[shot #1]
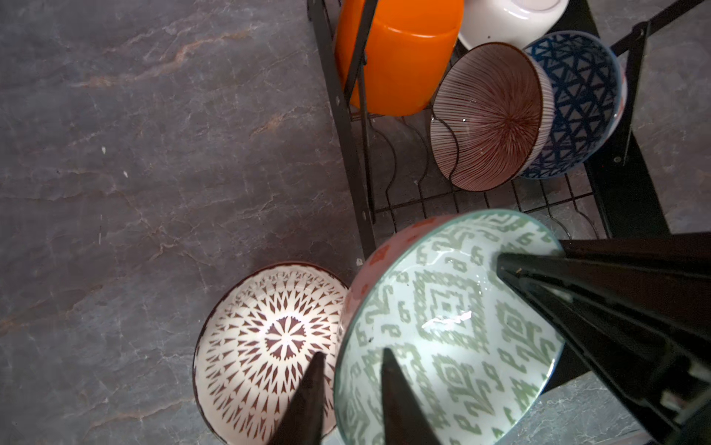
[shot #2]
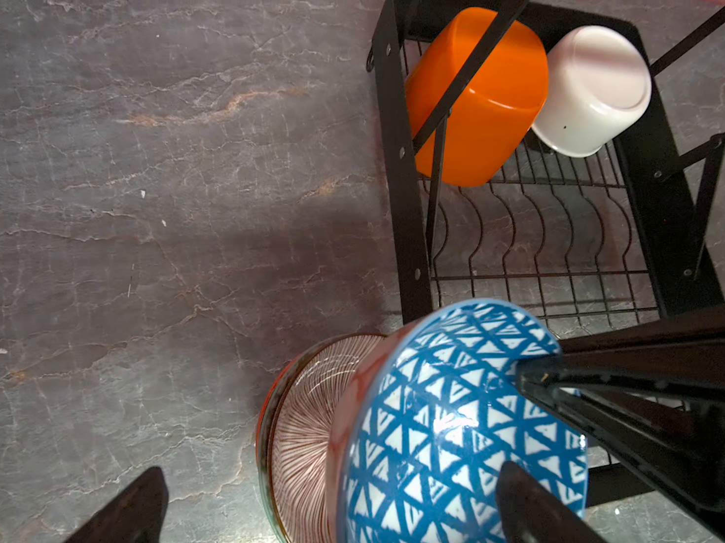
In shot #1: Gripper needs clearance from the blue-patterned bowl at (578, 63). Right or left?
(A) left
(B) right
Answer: (A)
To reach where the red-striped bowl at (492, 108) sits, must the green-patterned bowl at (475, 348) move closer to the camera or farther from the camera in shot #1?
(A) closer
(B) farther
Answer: (B)
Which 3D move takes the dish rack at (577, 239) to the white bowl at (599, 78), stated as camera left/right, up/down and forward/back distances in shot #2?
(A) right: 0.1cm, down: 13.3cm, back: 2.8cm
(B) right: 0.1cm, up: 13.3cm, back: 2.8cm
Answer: (B)
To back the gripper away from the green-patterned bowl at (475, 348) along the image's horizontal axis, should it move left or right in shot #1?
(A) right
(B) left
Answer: (B)
